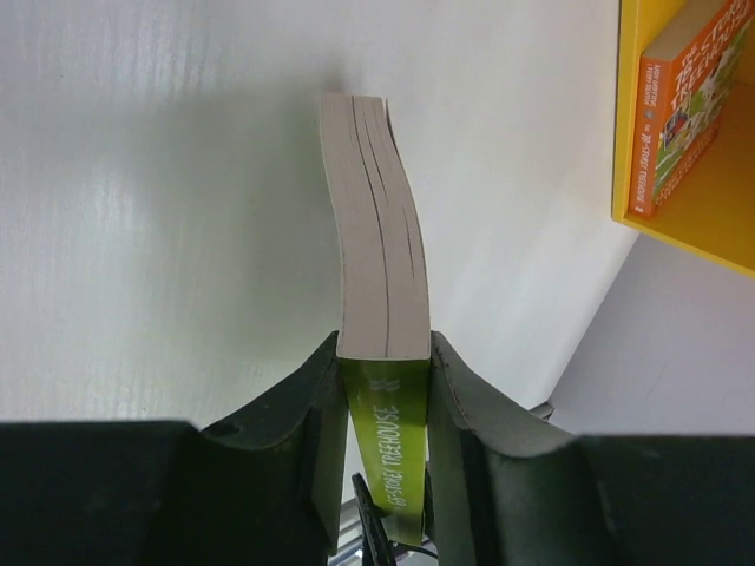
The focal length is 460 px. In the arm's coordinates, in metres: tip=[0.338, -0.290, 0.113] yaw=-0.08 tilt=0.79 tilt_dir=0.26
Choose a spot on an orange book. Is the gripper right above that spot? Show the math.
Orange book: pixel (688, 67)
Spot straight below the gripper: (240, 234)
Error right in the image ≈ 0.364 m
Error up in the image ≈ 0.025 m
Image right, in the arm's axes = (cos(yaw), sin(yaw)) = (cos(-0.08), sin(-0.08)) = (0.997, -0.080)
Image up, in the arm's axes = (-sin(yaw), cos(yaw)) = (0.080, 0.997)
Move = error right * image right + error up * image up = 0.364 * (0.997, -0.080) + 0.025 * (0.080, 0.997) = (0.365, -0.004) m
New position = tip + move = (0.338, -0.290) + (0.365, -0.004) = (0.703, -0.294) m
Length of the move = sqrt(0.365^2 + (-0.004)^2) = 0.365 m
Lined up (within 0.02 m)? 0.365 >= 0.02, so no
